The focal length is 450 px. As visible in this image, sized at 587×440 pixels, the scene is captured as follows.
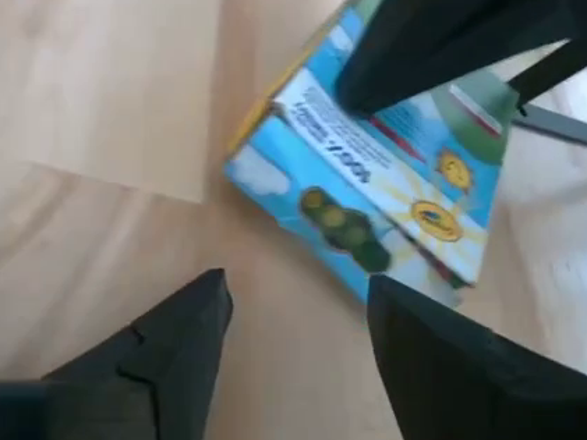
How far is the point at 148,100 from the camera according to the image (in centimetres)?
10.0

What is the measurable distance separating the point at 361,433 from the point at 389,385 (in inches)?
0.63

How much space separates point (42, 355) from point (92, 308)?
0.011 meters

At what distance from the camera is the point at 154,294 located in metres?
0.087

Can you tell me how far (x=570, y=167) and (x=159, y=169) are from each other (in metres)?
0.185

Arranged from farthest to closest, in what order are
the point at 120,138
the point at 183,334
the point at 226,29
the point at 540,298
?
the point at 540,298, the point at 226,29, the point at 120,138, the point at 183,334

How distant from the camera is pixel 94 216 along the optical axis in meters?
0.085

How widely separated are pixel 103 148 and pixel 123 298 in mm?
31

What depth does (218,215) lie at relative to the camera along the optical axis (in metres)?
0.101

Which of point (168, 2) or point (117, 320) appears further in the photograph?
point (168, 2)

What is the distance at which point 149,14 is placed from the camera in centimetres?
10.8

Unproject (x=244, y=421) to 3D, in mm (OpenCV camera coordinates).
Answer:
(-10, 39, 89)

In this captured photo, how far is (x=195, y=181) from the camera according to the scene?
3.95 inches

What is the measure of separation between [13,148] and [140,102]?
29 millimetres

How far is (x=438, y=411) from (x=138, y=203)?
67 mm

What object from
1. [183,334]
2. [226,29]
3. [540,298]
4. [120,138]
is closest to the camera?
[183,334]

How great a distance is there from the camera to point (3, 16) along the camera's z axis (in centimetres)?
8.7

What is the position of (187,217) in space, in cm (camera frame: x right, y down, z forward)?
(-2.3, 0.0, 9.6)

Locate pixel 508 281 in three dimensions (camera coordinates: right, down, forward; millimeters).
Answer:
(70, 20, 153)

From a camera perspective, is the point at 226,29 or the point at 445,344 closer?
the point at 445,344

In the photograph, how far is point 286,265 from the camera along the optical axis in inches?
4.19

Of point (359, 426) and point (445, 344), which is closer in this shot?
point (445, 344)

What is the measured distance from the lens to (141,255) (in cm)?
8.8
